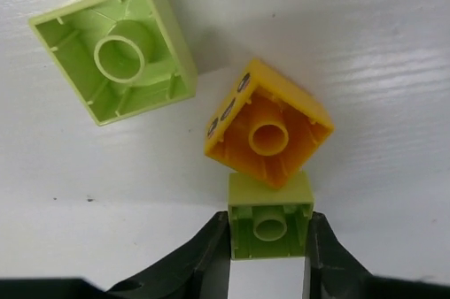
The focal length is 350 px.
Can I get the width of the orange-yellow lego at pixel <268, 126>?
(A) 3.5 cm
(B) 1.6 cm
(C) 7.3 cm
(A)
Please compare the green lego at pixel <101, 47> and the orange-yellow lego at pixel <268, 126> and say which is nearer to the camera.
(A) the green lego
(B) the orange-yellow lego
(A)
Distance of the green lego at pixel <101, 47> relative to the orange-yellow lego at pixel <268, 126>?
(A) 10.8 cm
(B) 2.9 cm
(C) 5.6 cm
(C)
